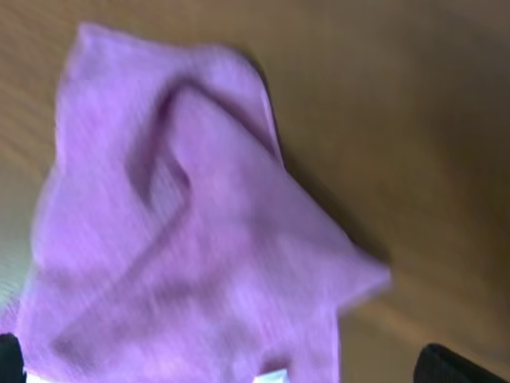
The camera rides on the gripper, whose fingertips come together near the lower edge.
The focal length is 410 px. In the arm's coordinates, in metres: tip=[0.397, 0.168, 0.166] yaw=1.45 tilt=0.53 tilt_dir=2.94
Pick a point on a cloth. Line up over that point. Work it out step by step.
Cloth: at (199, 270)
Where the gripper would land: (204, 302)
Gap right in the picture ~ -0.004 m
Gap up in the picture ~ 0.021 m
Picture right, in the arm's axes = (cos(yaw), sin(yaw)) = (cos(1.45), sin(1.45)) = (0.121, 0.993)
Picture up, in the arm's axes = (-sin(yaw), cos(yaw)) = (-0.993, 0.121)
Move = gap right * picture right + gap up * picture up = -0.004 * (0.121, 0.993) + 0.021 * (-0.993, 0.121) = (-0.021, -0.001) m
New position = tip + move = (0.397, 0.168) + (-0.021, -0.001) = (0.376, 0.167) m
Length of the move = sqrt((-0.021)**2 + (-0.001)**2) = 0.021 m
Lined up before moving (within 0.02 m)? 0.021 >= 0.02, so no
